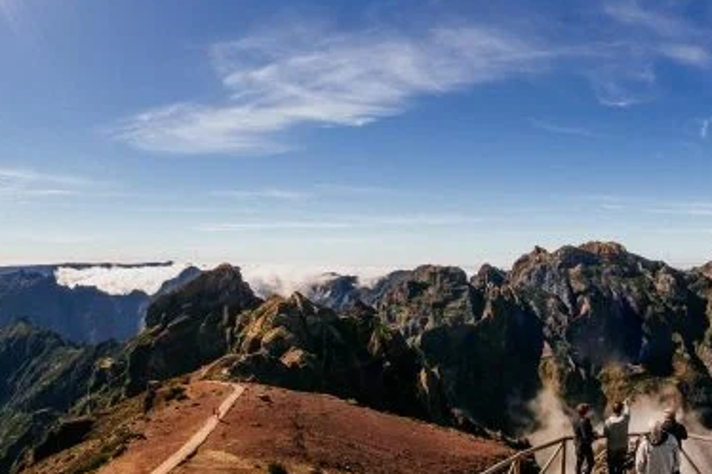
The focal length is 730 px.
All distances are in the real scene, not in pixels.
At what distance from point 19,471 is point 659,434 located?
70557mm

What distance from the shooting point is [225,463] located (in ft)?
156

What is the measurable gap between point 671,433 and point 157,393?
64.3m

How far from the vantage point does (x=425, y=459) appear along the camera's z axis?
5654 centimetres

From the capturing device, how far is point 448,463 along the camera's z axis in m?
56.4

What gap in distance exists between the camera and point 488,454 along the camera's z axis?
6066 centimetres

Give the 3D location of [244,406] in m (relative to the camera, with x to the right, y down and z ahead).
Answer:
(-9.54, 14.55, 64.84)

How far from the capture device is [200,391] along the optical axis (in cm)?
7457

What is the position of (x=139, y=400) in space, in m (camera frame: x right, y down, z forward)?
(-22.45, 17.00, 78.54)

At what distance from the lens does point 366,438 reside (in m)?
59.2

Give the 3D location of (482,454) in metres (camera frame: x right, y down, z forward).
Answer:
(10.16, 17.31, 60.47)

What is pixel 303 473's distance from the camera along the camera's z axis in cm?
4790

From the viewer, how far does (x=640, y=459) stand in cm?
2046

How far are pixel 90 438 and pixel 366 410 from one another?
26.4 meters

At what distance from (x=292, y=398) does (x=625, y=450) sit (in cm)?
4840

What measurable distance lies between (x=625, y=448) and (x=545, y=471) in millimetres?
3110

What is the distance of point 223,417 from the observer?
61337mm
